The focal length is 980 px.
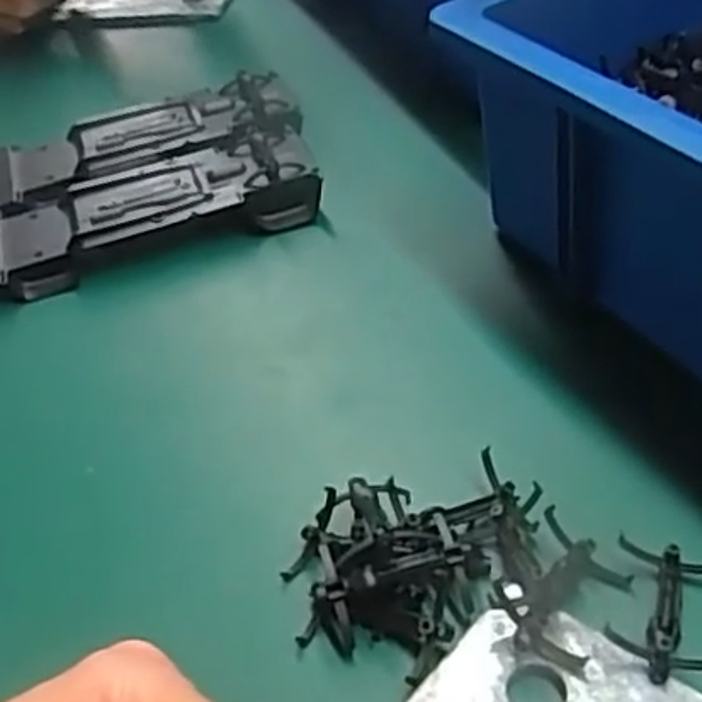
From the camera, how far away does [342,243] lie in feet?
1.682

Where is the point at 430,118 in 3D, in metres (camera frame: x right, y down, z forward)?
(0.049, -0.144, 0.605)

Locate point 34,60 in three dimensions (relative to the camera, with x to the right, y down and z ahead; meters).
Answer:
(-0.247, -0.227, 0.761)

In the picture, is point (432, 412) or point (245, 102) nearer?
point (432, 412)

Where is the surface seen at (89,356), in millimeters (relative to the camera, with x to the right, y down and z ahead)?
(-124, 2, 464)

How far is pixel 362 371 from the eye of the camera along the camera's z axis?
0.428 metres

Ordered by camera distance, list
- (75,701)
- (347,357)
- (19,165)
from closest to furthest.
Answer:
(75,701)
(347,357)
(19,165)

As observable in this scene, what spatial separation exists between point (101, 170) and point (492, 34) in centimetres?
25.5

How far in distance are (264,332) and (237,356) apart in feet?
0.068

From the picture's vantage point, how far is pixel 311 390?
0.422 metres

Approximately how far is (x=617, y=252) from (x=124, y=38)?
50.9 cm

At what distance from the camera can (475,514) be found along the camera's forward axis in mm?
348

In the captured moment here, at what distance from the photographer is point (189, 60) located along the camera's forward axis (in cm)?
74.6

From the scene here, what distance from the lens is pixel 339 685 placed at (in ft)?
1.022

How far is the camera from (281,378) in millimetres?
433

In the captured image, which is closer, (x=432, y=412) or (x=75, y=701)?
(x=75, y=701)

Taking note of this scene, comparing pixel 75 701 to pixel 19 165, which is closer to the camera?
pixel 75 701

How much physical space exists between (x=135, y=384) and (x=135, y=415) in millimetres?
23

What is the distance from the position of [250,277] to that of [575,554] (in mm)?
237

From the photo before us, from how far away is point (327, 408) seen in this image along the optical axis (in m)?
0.411

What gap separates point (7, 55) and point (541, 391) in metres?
0.565

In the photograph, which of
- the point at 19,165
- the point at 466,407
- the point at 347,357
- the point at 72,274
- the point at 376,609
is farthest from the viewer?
the point at 19,165

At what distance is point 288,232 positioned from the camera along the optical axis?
1.703 feet
